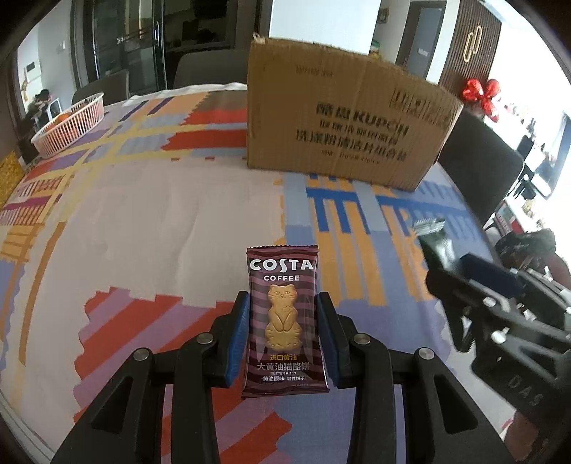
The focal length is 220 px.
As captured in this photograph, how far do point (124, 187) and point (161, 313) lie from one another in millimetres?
183

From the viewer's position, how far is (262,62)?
14.3cm

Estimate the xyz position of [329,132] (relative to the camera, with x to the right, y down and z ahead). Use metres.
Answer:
(0.049, -0.115, 0.204)

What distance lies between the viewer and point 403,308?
0.544ft

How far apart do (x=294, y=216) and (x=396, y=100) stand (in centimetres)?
16.1

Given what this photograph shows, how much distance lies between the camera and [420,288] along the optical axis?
178mm

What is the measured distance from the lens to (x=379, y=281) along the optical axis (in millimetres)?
180

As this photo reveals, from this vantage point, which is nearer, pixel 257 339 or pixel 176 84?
pixel 257 339

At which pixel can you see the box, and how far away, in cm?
[339,118], 18.8 cm

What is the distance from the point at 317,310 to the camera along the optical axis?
0.12m

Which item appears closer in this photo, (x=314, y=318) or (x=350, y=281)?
(x=314, y=318)

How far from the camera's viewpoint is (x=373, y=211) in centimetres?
23.2

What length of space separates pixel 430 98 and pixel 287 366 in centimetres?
26.0

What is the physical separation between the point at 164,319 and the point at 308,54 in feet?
0.81

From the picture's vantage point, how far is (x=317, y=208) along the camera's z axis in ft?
0.73

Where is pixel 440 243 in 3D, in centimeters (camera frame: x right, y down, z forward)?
(10.1, 0.0, 11.5)

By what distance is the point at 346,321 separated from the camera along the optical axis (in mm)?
97

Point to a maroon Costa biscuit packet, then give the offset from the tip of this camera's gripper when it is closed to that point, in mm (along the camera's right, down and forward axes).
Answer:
(281, 321), offset (0, 7, -17)
